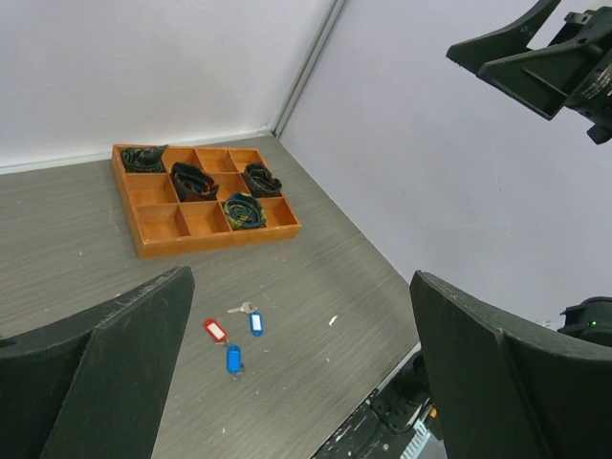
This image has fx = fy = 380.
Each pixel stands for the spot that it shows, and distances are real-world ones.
Euclidean distance pixel (289, 204) to pixel (180, 132) = 33.0 cm.
pixel (148, 49) range from camera = 71.0 cm.
extra depth of pixel (317, 417) over pixel (443, 417) = 52.0 cm.
farther from viewpoint pixel (180, 132) vs pixel (26, 441) = Pixel (180, 132).
